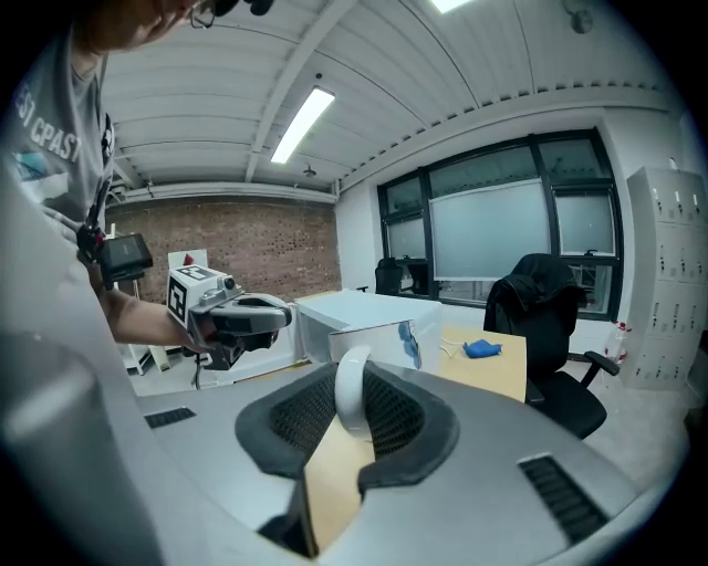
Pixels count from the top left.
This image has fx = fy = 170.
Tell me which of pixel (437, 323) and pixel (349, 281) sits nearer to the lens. pixel (437, 323)
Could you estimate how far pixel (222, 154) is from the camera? roughly 5.9 feet
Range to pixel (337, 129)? roughly 6.0 feet
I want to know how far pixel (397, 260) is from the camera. roughly 9.9 feet
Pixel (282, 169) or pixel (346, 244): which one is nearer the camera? pixel (282, 169)
